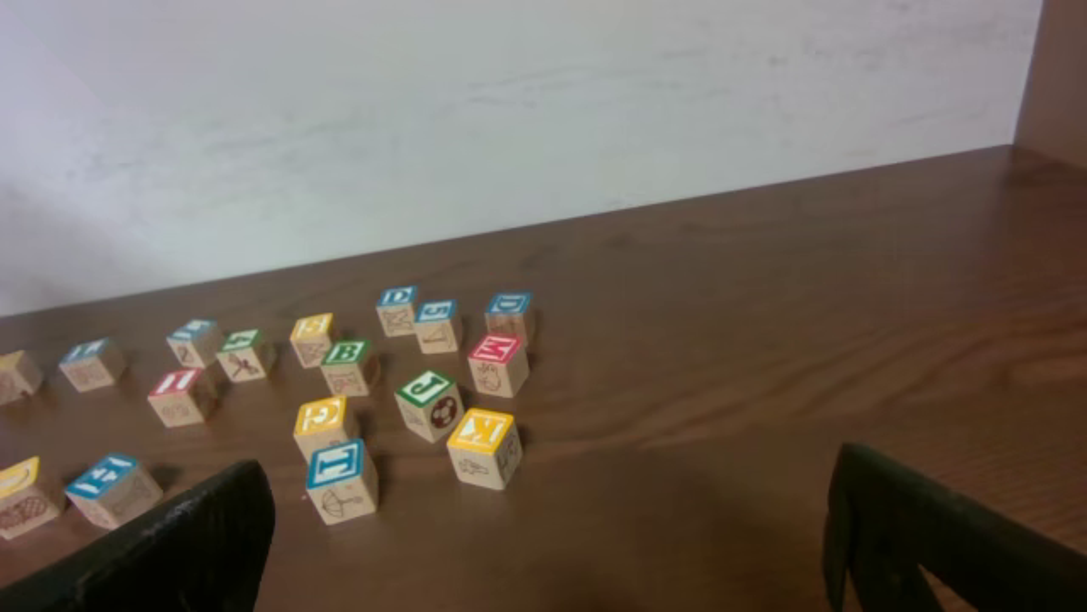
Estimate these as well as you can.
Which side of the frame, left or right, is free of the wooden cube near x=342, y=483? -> right
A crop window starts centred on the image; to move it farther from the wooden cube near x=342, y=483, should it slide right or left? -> right
